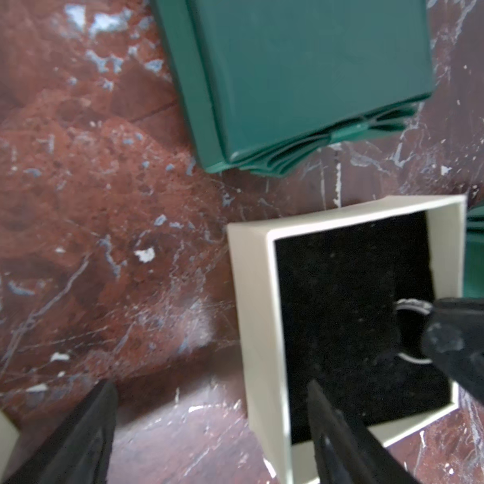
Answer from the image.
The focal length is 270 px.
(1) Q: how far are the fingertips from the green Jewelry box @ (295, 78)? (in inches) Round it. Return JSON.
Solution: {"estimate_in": 4}
